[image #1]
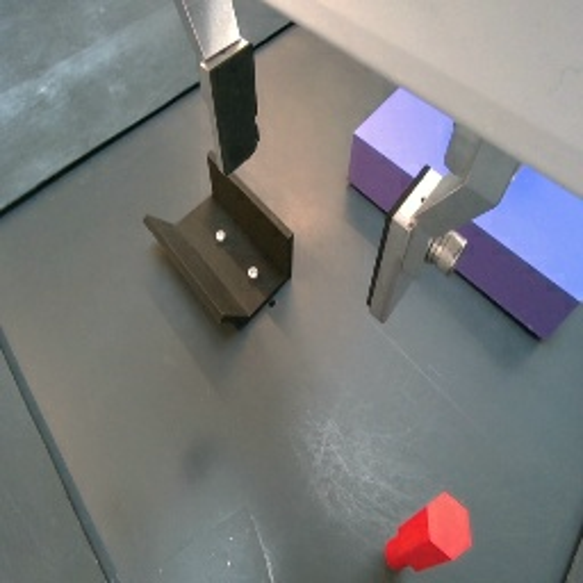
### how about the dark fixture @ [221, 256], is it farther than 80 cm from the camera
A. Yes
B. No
B

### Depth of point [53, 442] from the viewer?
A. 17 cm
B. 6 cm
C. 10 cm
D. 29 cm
D

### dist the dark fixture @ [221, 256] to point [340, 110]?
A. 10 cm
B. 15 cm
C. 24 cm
C

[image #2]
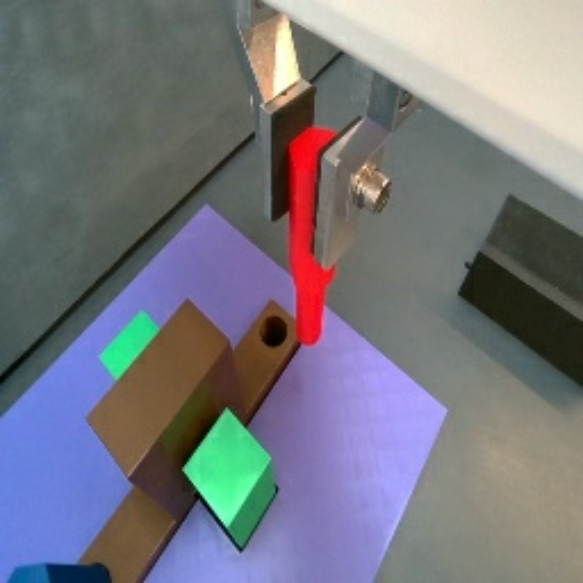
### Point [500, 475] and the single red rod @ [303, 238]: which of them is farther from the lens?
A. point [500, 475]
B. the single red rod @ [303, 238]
A

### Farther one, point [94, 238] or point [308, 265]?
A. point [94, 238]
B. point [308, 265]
A

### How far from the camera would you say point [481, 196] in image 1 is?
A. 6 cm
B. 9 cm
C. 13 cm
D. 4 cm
B

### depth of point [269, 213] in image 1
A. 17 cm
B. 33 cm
B

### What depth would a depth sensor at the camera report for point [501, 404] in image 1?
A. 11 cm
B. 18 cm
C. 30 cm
C

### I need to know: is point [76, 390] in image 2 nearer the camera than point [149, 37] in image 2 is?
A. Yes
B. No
A

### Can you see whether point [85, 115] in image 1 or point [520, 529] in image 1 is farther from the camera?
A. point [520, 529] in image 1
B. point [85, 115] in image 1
B

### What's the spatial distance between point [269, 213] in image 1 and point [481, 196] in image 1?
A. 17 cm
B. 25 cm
B

